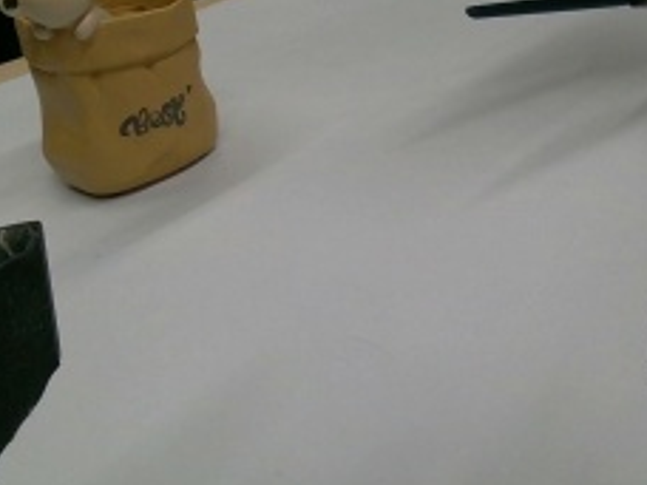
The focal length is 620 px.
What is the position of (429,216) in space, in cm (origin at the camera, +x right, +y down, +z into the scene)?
(4.4, -1.1, 25.6)

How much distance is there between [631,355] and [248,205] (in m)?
0.16

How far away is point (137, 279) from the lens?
0.24 m

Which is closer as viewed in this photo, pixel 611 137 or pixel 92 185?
pixel 92 185

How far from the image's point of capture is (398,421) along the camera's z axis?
0.18 meters

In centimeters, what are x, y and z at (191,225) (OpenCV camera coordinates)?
(-5.6, -0.7, 26.2)

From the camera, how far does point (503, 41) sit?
16.08 inches

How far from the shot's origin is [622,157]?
0.28 metres

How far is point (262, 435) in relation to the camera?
0.18 meters

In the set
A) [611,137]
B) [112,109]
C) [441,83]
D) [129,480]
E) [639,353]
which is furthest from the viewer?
[441,83]

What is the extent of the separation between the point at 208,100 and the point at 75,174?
0.07m

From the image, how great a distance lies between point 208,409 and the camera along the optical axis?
18.4 centimetres

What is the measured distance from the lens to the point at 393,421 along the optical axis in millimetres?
177

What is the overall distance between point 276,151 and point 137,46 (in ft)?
0.28

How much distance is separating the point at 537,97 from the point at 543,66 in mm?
46

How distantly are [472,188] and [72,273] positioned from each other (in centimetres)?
17.1

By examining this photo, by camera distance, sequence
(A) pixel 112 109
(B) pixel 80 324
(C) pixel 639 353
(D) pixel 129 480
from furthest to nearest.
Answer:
(A) pixel 112 109 → (B) pixel 80 324 → (C) pixel 639 353 → (D) pixel 129 480

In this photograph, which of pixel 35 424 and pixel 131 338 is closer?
pixel 35 424

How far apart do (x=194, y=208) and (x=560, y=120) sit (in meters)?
0.19

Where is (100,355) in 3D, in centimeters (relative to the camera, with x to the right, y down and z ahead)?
(-7.5, 3.8, 20.4)

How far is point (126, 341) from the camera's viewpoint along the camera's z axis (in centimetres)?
20.9

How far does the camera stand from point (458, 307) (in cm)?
21.3

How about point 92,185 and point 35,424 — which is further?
point 92,185
